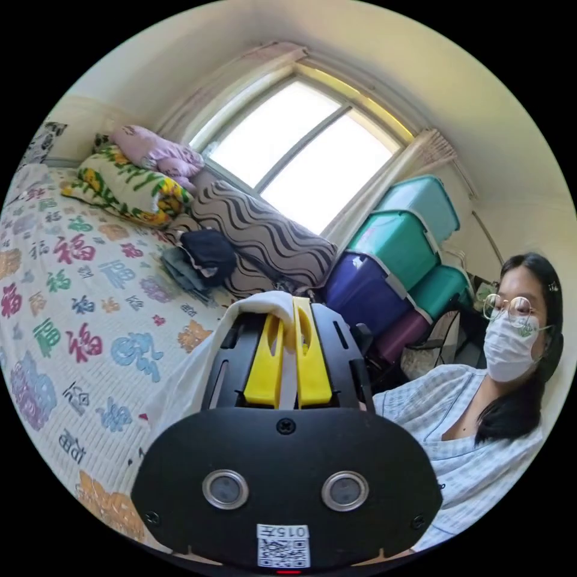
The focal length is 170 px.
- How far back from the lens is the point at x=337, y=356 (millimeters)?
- Depth: 78 millimeters.
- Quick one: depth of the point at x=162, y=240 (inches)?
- 40.4 inches.
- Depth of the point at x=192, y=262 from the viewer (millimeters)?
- Estimated at 877 millimeters.
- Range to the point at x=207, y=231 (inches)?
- I'd say 37.1 inches.
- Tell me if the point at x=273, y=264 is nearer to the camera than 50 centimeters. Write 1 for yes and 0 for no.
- 0
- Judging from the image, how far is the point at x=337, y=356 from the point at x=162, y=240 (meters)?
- About 1.449 meters.
